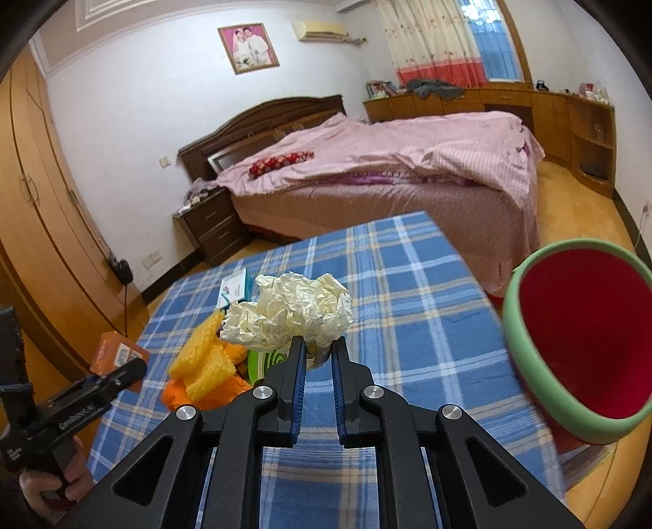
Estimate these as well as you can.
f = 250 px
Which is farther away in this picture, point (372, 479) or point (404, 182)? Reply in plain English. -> Point (404, 182) is deeper.
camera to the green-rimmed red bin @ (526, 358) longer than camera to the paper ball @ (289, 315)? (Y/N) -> Y
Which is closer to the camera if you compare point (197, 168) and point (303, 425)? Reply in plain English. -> Point (303, 425), by the look of it.
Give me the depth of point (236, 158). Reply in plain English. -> The camera is 196.4 cm from point (236, 158).
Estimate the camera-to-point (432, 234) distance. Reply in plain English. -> 34.9 cm from the camera.
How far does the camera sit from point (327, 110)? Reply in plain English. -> Its depth is about 250.5 cm.
